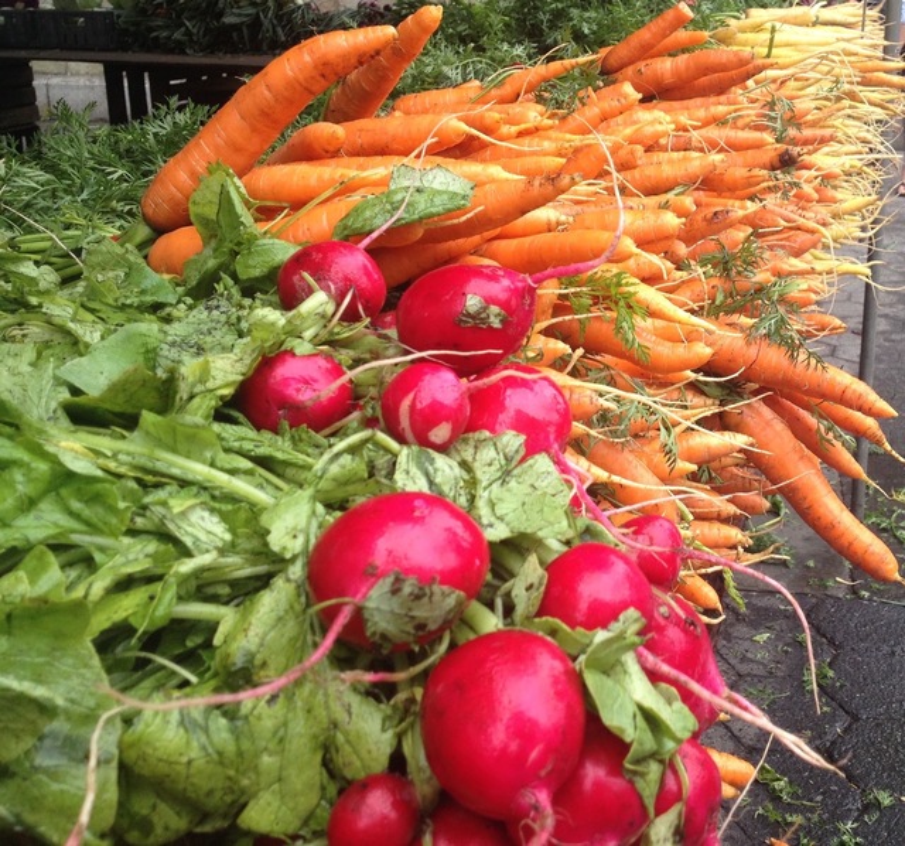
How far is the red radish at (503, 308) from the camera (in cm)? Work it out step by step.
Edges: (402, 294), (613, 253)
True size ~ 7.2 cm
Apparent size = sqrt((613 - 402)**2 + (294 - 253)**2) = 215 px
Focal length ~ 1160 px
Depth = focal length * true size / apparent size = 1160 * 7.2 / 215 = 38.8 cm
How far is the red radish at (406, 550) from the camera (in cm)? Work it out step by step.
Edges: (312, 600), (477, 525)
True size ~ 4.5 cm
Apparent size = sqrt((477 - 312)**2 + (600 - 525)**2) = 181 px
Depth = focal length * true size / apparent size = 1160 * 4.5 / 181 = 28.8 cm
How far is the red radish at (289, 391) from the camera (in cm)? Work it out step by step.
Edges: (237, 394), (354, 394)
True size ~ 3.6 cm
Apparent size = 354 - 237 = 117 px
Depth = focal length * true size / apparent size = 1160 * 3.6 / 117 = 35.7 cm
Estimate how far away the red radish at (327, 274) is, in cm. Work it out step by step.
Edges: (277, 284), (386, 284)
True size ~ 3.8 cm
Apparent size = 386 - 277 = 109 px
Depth = focal length * true size / apparent size = 1160 * 3.8 / 109 = 40.4 cm
